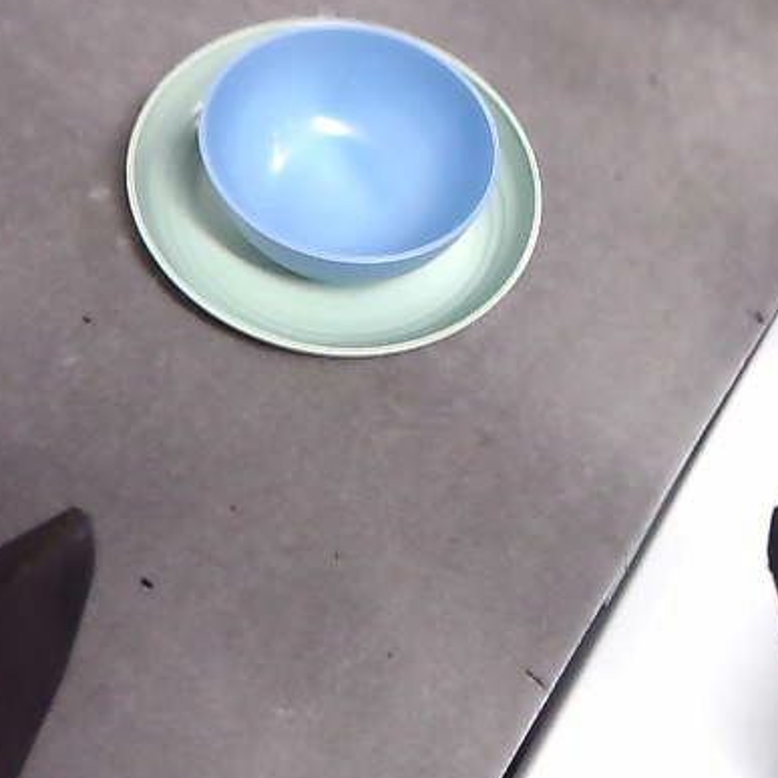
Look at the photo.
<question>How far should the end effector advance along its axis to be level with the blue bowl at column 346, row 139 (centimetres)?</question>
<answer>37.2 centimetres</answer>
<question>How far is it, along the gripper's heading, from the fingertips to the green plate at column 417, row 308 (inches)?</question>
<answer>11.9 inches</answer>
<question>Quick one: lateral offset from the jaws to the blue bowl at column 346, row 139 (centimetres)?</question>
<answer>4.7 centimetres left</answer>
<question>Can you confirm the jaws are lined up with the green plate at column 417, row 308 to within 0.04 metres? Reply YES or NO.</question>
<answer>NO</answer>
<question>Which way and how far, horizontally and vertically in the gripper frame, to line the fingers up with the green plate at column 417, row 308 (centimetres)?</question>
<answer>1.0 centimetres left; 8.0 centimetres down</answer>
